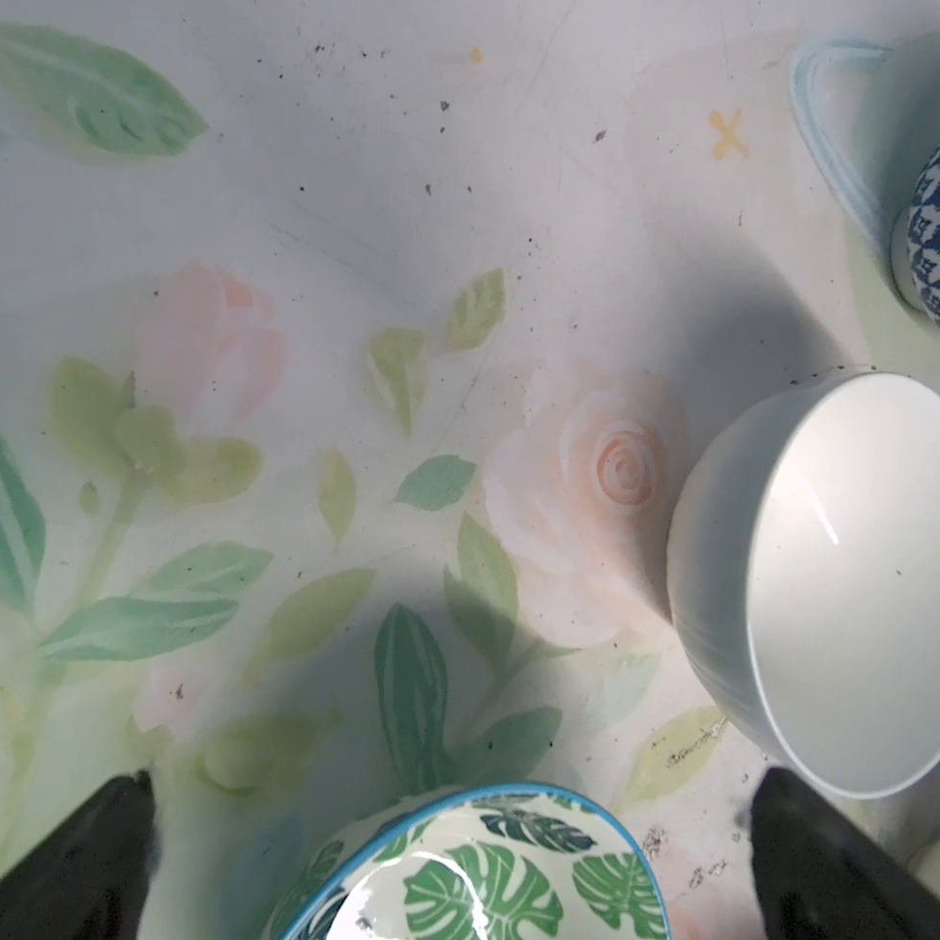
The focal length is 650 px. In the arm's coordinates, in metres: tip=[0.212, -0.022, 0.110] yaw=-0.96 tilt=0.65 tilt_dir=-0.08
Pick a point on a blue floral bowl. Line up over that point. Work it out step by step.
Blue floral bowl: at (512, 866)
Going straight down, the gripper lands at: (294, 606)
Offset right in the picture ≈ 0.062 m
Offset up in the picture ≈ -0.077 m
Picture right, in the arm's axes = (cos(yaw), sin(yaw)) = (cos(-0.96), sin(-0.96)) = (0.574, -0.819)
Picture up, in the arm's axes = (-sin(yaw), cos(yaw)) = (0.819, 0.574)
Move = offset right × picture right + offset up × picture up = 0.062 × (0.574, -0.819) + (-0.077) × (0.819, 0.574) = (-0.027, -0.095) m
Target = tip + move = (0.212, -0.022) + (-0.027, -0.095) = (0.185, -0.117) m
Length of the move = √((-0.027)² + (-0.095)²) = 0.099 m
Already lined up (within 0.02 m)? 0.099 ≥ 0.02, so no
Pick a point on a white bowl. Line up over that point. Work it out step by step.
White bowl: at (834, 527)
Going straight down, the gripper lands at: (294, 606)
Offset right in the picture ≈ 0.201 m
Offset up in the picture ≈ 0.010 m
Picture right, in the arm's axes = (cos(yaw), sin(yaw)) = (cos(-0.96), sin(-0.96)) = (0.574, -0.819)
Picture up, in the arm's axes = (-sin(yaw), cos(yaw)) = (0.819, 0.574)
Move = offset right × picture right + offset up × picture up = 0.201 × (0.574, -0.819) + 0.010 × (0.819, 0.574) = (0.124, -0.159) m
Target = tip + move = (0.212, -0.022) + (0.124, -0.159) = (0.336, -0.181) m
Length of the move = √(0.124² + (-0.159)²) = 0.202 m
Already lined up (within 0.02 m)? 0.202 ≥ 0.02, so no
